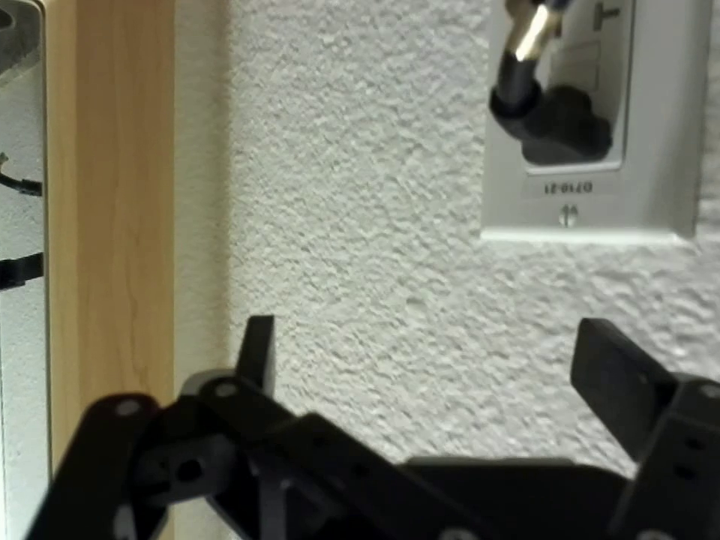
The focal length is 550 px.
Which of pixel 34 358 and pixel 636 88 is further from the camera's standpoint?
pixel 34 358

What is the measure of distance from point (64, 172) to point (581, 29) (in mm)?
233

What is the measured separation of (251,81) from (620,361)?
10.17 inches

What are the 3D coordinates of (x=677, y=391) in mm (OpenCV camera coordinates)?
(68, 26, 123)

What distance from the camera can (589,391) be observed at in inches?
6.16

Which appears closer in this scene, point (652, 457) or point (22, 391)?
point (652, 457)

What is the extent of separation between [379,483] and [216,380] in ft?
0.159

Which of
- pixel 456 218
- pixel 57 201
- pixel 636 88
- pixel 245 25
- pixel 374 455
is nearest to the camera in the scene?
pixel 374 455

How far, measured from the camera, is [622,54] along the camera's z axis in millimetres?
189

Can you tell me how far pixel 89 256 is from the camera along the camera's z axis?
0.268 m

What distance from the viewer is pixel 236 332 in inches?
13.30

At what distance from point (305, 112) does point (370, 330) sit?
0.122m

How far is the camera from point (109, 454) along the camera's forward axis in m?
0.091

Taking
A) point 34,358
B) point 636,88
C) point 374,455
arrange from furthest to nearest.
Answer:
1. point 34,358
2. point 636,88
3. point 374,455

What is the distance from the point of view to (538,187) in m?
0.204

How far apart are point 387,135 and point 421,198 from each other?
0.119 ft

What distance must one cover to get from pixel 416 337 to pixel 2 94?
26.87 inches

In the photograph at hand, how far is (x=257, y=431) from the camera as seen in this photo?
0.319ft

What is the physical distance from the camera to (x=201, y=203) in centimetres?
33.9

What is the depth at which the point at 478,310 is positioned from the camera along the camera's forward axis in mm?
227

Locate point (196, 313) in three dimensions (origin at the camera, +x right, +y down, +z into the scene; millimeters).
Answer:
(-105, 28, 347)

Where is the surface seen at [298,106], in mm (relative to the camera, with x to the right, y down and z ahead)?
(-34, -88, 296)

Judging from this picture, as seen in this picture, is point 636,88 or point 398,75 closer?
point 636,88
